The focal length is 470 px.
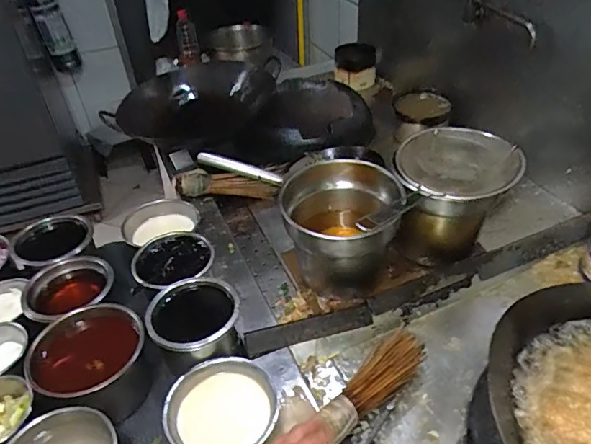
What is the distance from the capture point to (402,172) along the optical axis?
3.082 ft

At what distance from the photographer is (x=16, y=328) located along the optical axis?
0.84 meters

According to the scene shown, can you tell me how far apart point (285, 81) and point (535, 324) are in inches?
45.62

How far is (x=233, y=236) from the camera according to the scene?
113.1cm

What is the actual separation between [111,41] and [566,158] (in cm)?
181.3

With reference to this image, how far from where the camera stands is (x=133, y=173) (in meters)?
2.47

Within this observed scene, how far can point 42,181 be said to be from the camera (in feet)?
6.78

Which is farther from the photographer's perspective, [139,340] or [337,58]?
[337,58]

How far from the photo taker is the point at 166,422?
716mm

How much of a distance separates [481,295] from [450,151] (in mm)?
309

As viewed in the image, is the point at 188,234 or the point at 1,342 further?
the point at 188,234

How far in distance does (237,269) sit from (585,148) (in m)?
0.91

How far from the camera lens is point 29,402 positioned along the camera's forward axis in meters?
0.76

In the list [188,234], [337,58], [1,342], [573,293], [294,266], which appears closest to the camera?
[573,293]

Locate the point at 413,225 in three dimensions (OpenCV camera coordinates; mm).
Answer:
(242, 8, 965)

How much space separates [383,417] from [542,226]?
0.64 meters

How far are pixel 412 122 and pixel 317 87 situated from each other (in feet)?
1.29

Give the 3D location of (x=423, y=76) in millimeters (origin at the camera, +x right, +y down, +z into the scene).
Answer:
(416, -471, 1533)

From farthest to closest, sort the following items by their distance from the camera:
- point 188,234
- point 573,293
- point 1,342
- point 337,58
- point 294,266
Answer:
1. point 337,58
2. point 294,266
3. point 188,234
4. point 1,342
5. point 573,293

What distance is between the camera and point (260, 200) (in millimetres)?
1253

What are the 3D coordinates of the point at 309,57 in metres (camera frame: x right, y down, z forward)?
(0.080, -0.959, 2.751)

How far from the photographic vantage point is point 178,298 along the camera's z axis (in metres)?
0.85

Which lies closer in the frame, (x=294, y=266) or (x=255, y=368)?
(x=255, y=368)
